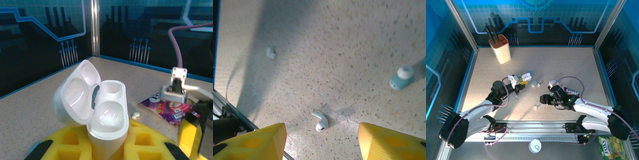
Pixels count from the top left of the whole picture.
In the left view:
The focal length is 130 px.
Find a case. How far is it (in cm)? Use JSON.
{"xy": [107, 115], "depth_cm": 6.9}
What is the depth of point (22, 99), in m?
0.47
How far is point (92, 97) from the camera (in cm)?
7.6
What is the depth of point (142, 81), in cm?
58.1
